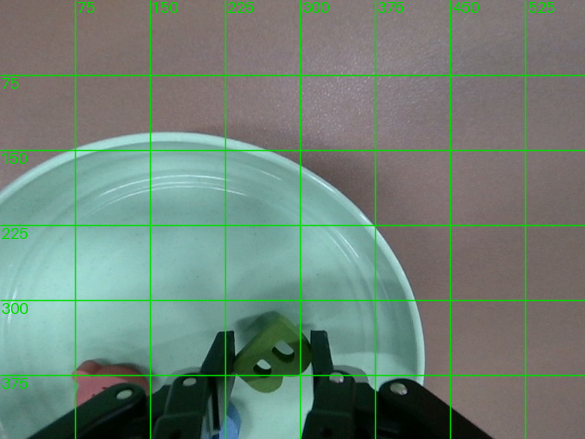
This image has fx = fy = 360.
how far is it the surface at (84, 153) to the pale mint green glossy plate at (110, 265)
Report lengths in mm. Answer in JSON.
{"estimate_mm": 55}
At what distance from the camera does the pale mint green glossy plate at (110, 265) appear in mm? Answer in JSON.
{"estimate_mm": 156}
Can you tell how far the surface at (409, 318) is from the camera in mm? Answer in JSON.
{"estimate_mm": 142}
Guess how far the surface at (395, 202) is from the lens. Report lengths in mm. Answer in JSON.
{"estimate_mm": 158}
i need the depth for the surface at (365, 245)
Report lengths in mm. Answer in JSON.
{"estimate_mm": 140}
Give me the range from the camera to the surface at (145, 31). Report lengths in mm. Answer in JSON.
{"estimate_mm": 142}
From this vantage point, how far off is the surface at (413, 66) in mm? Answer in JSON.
{"estimate_mm": 147}
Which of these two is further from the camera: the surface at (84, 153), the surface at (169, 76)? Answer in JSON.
{"estimate": "surface at (169, 76)"}
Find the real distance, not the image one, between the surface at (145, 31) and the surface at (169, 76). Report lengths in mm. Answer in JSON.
{"estimate_mm": 19}
